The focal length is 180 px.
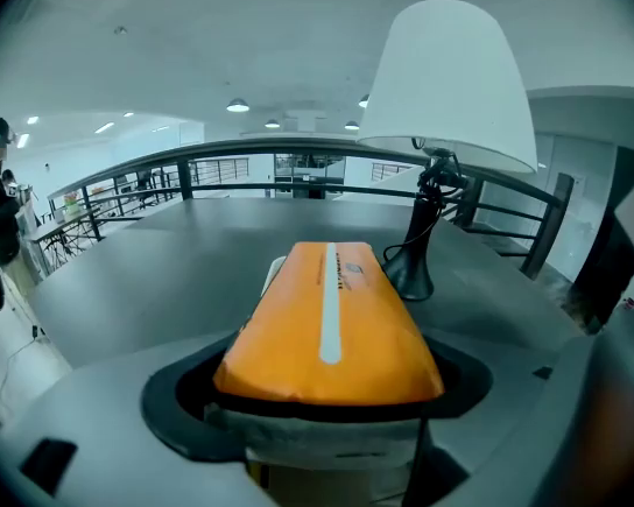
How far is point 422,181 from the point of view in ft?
0.621

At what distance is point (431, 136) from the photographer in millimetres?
93

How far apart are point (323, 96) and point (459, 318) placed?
6175 mm

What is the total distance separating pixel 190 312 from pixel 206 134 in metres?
7.238

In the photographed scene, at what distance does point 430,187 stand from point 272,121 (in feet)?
22.496

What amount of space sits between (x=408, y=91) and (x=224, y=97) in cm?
584.6

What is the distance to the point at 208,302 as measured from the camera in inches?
8.78

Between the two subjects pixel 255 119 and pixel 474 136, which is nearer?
pixel 474 136

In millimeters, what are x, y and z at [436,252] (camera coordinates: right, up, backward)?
(284, 0, -366)

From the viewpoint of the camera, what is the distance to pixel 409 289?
230mm

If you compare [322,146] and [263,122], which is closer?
[322,146]

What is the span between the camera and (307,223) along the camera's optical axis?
50.9cm

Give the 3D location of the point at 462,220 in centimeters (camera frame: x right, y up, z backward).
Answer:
(221.2, 48.2, -216.3)

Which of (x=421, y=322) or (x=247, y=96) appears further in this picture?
(x=247, y=96)

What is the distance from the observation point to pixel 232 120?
4673 mm

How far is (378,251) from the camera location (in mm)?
370

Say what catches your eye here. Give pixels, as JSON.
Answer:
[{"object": "packet", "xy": [329, 323]}]

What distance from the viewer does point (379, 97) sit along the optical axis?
12.4cm
